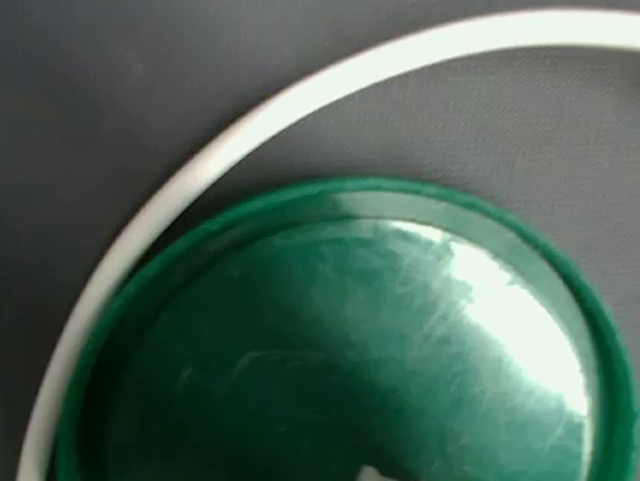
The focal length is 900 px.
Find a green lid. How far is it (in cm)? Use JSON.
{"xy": [338, 326], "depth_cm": 13.7}
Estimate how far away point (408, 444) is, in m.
0.144
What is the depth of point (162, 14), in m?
0.121
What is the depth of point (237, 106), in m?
0.127
